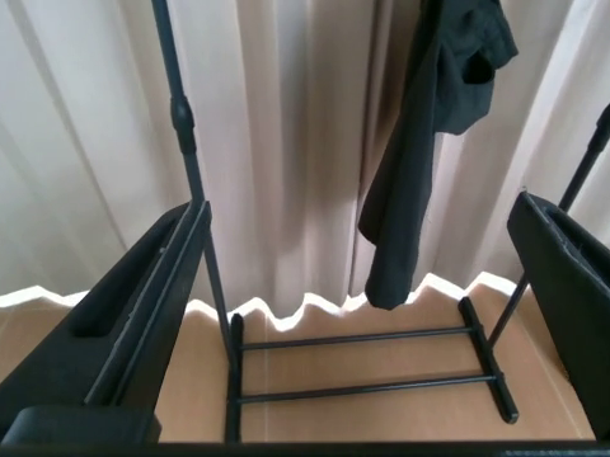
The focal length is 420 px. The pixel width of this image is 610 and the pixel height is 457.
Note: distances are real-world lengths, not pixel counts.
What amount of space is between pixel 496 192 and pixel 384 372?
61.2 centimetres

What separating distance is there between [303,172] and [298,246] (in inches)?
10.07

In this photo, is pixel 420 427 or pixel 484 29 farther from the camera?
pixel 420 427

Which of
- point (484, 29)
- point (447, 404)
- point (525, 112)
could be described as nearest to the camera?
point (484, 29)

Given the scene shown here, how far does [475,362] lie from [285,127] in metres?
0.902

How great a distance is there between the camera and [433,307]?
4.593ft

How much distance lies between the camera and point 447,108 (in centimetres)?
50.4

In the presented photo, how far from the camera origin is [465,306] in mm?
1372

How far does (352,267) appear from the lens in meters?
1.262

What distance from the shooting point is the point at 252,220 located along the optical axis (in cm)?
114.7

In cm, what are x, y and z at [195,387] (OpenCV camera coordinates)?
(-31.3, 45.7, 121.6)

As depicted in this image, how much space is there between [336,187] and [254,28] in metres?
0.414

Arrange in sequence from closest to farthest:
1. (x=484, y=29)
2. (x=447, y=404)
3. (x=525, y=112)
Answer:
(x=484, y=29)
(x=525, y=112)
(x=447, y=404)

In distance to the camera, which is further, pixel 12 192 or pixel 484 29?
pixel 12 192

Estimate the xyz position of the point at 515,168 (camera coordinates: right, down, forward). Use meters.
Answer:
(0.551, -0.159, 1.060)

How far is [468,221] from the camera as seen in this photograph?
1219 mm

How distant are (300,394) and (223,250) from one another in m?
0.463

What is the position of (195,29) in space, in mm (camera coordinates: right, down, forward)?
(-209, -381, 809)

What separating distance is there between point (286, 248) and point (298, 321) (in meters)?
0.309

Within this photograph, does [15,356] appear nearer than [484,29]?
No

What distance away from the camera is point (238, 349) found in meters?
1.277

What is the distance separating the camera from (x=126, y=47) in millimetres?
836

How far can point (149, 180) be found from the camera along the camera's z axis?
105.4cm
